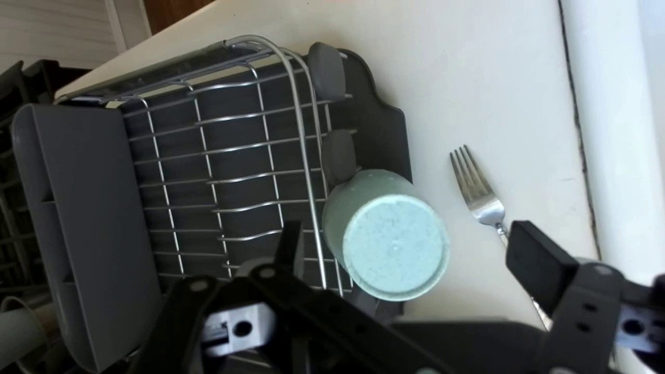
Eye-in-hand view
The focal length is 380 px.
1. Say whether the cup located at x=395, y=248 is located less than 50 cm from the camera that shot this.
yes
